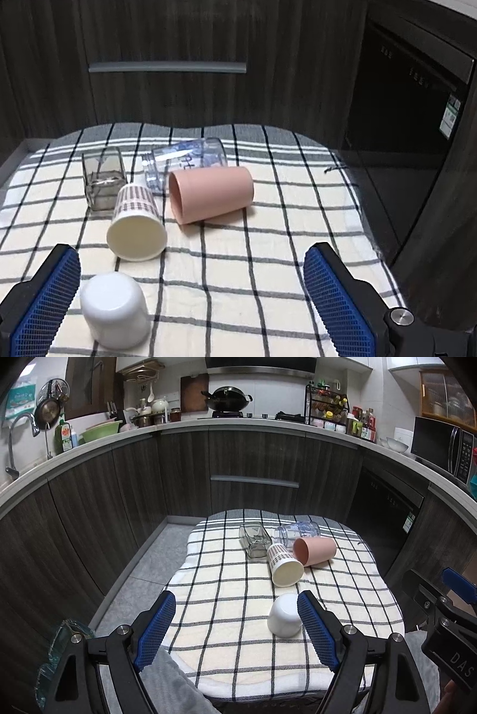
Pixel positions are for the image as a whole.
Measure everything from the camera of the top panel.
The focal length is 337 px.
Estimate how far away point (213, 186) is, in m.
0.437
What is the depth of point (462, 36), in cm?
46.4
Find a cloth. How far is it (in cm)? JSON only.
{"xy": [242, 302], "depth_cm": 35.4}
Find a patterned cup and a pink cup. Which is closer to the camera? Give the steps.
Patterned cup: pixel (136, 226), depth ≈ 38.6 cm
Pink cup: pixel (211, 192), depth ≈ 43.4 cm
Depths: 38.6 < 43.4
Closer to the camera: patterned cup
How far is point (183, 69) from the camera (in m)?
1.186
